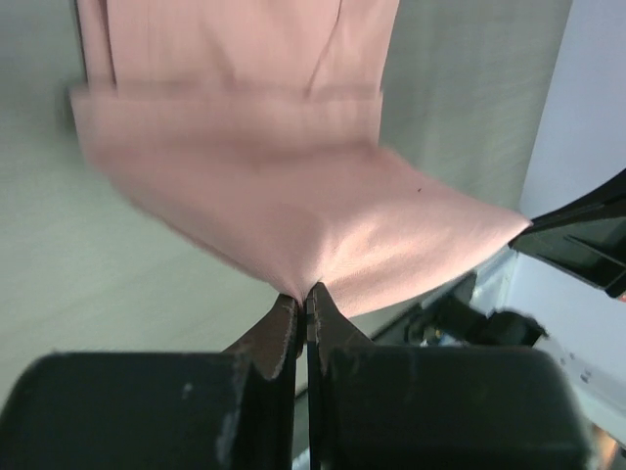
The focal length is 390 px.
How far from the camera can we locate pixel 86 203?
223 millimetres

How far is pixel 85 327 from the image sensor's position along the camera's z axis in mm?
249

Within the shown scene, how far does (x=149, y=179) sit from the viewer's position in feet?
0.673

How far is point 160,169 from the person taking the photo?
21.3 centimetres

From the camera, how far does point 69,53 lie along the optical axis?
19.3 centimetres

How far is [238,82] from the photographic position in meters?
0.252

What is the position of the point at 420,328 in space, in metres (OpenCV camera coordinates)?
(0.165, 0.142, 0.596)

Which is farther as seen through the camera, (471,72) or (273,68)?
(471,72)

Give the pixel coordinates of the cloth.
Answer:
[293,206]

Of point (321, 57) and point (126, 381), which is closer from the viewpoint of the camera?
point (126, 381)

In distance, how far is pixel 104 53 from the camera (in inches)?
7.86

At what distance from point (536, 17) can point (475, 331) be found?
44.4 cm

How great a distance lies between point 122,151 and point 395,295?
0.560 ft

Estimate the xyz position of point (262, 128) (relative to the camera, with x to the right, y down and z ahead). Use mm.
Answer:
(-36, -76, 271)

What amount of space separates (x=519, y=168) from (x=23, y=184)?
2.269ft

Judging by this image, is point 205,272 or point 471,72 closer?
point 205,272

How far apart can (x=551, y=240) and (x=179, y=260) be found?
0.877 ft

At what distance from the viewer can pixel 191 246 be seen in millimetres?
281
